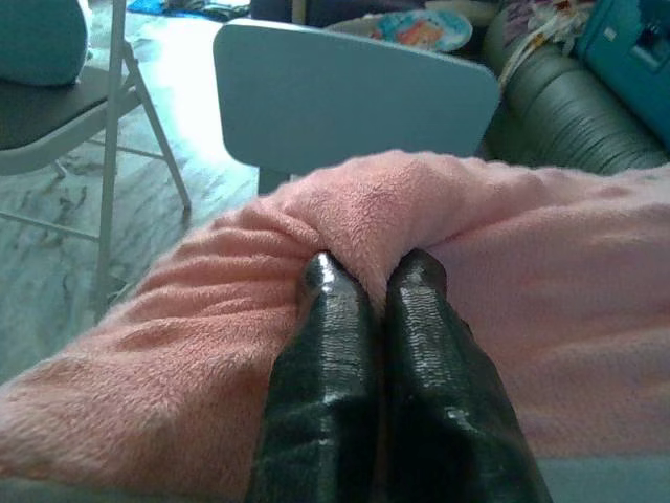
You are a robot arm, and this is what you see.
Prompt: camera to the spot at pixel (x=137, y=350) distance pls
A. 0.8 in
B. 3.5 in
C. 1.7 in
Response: B

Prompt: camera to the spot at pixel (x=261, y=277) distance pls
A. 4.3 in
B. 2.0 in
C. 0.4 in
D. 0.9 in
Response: A

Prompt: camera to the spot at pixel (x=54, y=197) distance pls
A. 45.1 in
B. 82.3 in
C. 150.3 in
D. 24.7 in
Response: A

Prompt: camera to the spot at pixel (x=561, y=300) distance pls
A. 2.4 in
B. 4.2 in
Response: B

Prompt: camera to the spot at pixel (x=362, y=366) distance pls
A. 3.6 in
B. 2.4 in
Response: B

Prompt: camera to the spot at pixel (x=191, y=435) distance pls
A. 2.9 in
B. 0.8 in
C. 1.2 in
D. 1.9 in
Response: A

